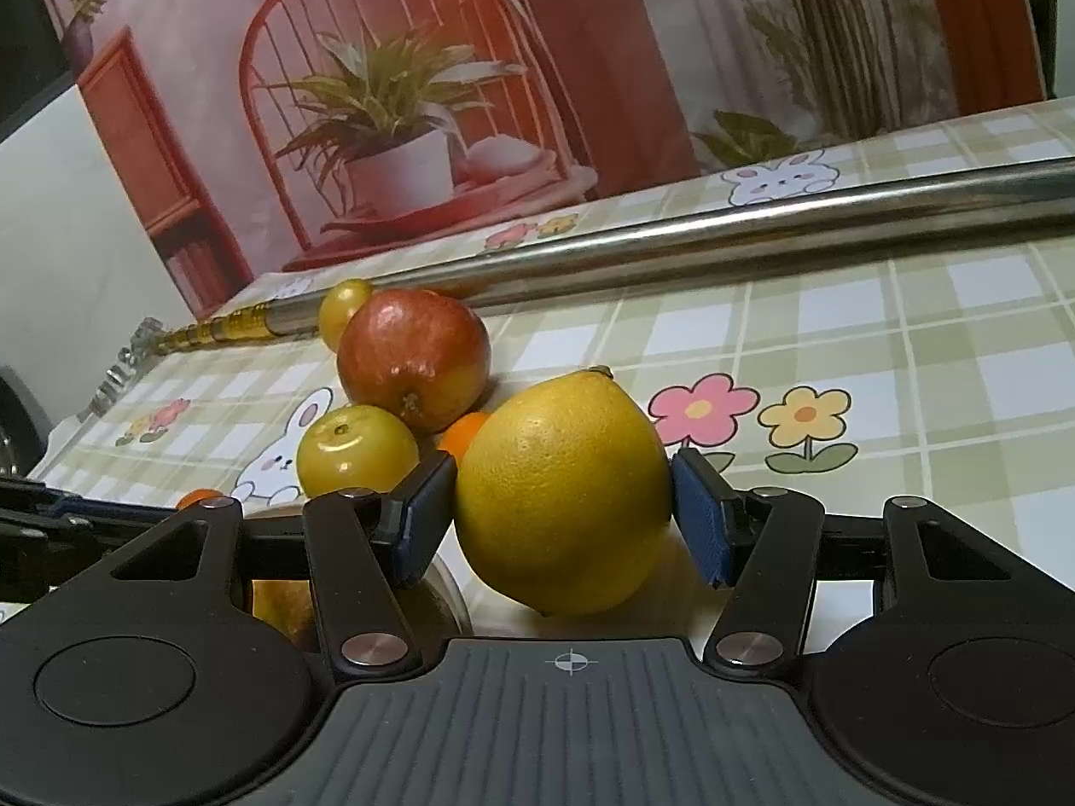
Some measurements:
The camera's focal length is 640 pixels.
How wide is the lemon seen at x=561, y=484, so I know how far to open the claw? Roughly is fine.
=> 47 mm.
What's farther from the viewpoint: the red apple or the lemon seen at x=561, y=484?
=> The red apple.
